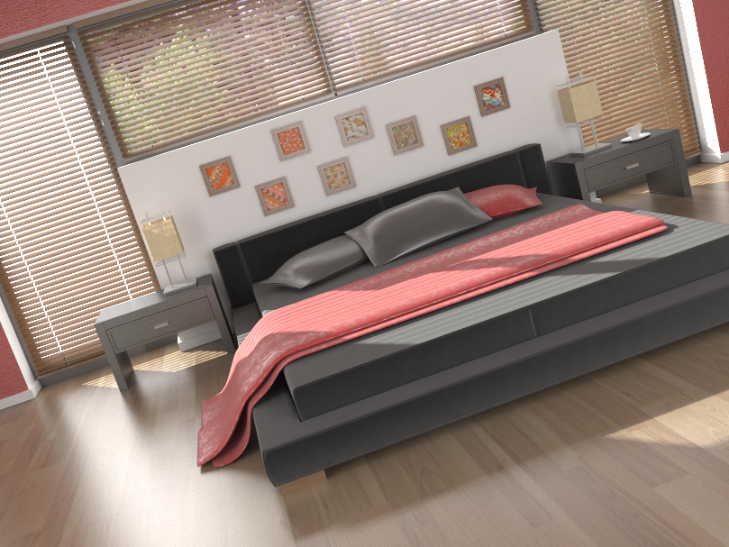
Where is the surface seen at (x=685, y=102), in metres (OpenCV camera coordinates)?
(2.25, -1.20, 5.74)

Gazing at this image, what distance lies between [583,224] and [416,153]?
170cm

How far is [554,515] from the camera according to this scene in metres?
2.18

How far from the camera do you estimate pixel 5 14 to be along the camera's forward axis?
4.58 metres

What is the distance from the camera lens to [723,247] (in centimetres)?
307

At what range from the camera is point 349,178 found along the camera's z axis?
199 inches

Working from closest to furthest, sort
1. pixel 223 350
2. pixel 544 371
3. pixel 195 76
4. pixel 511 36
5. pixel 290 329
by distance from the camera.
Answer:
pixel 544 371
pixel 290 329
pixel 223 350
pixel 195 76
pixel 511 36

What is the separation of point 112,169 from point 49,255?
680 mm

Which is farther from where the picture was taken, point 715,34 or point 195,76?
point 715,34

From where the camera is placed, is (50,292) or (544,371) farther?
(50,292)

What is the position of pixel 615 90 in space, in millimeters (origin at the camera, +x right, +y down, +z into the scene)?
(1754, -1277, 5686)

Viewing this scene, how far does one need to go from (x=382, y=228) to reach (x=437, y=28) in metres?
1.68

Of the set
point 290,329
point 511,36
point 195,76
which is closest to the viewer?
point 290,329

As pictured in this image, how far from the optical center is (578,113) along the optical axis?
4.98 metres

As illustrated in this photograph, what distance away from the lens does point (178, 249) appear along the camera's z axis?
462 centimetres

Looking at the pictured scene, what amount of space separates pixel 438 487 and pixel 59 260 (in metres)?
3.48

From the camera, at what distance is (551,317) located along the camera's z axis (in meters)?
2.97

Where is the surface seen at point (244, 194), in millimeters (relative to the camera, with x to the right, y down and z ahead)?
(-743, -491, 4936)

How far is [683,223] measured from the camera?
3.40 meters

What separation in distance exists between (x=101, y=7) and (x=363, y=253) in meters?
2.14

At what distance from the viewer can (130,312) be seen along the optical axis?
4.48 m

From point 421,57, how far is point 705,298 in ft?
9.66

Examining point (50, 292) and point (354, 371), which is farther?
point (50, 292)
